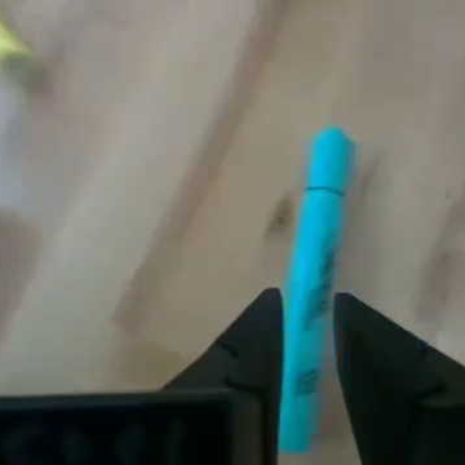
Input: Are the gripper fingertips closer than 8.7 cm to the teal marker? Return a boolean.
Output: true
